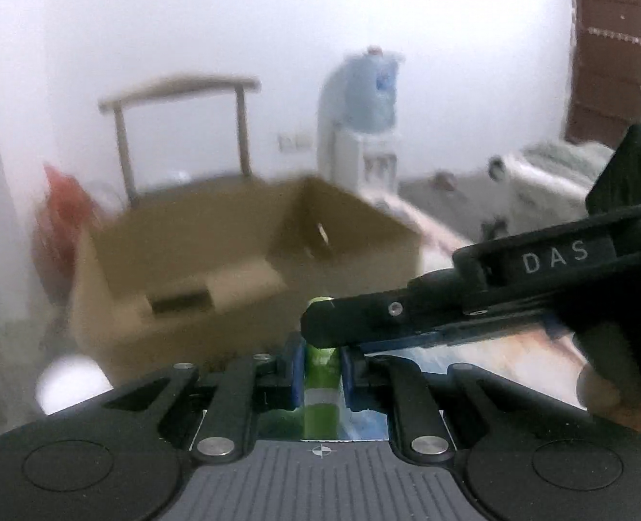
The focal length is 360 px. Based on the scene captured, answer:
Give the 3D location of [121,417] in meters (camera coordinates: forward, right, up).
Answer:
(0.063, -0.042, -0.034)

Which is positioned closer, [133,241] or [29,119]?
[133,241]

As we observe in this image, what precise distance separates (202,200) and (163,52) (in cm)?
133.3

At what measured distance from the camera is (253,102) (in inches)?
61.96

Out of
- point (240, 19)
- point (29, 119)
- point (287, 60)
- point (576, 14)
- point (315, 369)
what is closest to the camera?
point (315, 369)

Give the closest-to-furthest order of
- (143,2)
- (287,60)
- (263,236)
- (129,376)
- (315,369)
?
1. (315,369)
2. (129,376)
3. (263,236)
4. (143,2)
5. (287,60)

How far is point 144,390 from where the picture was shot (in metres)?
0.081

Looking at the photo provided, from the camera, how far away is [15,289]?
0.979 meters

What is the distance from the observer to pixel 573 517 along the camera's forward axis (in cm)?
3.6

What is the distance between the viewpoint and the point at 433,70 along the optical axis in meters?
1.785

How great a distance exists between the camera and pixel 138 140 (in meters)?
1.456

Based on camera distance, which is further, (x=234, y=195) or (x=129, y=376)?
(x=234, y=195)

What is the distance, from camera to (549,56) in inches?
80.93

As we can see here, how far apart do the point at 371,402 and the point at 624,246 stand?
0.286ft

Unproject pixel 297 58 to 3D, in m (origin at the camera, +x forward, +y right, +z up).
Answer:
(1.527, -0.109, 0.962)

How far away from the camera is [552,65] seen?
2.112 metres

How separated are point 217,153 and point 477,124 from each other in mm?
1631

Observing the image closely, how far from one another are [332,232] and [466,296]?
384mm

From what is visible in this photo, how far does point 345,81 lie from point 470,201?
0.950 m

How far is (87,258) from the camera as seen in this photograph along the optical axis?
318 mm

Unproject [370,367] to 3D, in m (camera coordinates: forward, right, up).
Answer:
(0.107, 0.015, -0.033)

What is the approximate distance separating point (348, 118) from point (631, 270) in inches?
69.46

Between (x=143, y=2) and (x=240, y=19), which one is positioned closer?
(x=143, y=2)
